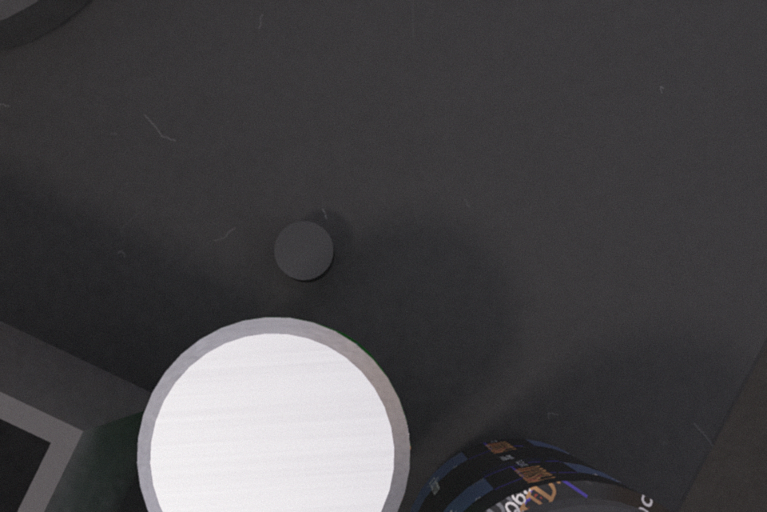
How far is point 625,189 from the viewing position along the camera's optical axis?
39.1 centimetres

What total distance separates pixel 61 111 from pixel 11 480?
130mm

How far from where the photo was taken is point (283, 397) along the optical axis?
0.262 metres

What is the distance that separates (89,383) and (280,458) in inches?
4.02

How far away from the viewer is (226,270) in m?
0.386

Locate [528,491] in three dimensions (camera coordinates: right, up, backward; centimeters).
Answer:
(3.5, -5.7, -26.6)

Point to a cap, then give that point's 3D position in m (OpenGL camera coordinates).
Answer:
(304, 251), at (-0.026, 0.001, -0.368)

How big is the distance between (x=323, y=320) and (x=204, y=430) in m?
0.128

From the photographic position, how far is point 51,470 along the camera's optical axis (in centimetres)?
26.2

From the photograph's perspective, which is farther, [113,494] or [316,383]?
[113,494]

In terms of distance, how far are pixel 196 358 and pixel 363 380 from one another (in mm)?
40

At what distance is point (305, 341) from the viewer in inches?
10.36

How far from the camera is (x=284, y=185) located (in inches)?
15.30

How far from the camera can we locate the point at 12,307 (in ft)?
1.258

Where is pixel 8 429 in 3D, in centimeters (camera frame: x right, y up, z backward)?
(-12.9, -6.0, -37.7)

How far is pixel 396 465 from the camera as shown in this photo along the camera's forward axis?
262 mm

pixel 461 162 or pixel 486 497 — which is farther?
pixel 461 162

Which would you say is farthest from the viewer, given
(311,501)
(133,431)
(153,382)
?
(153,382)
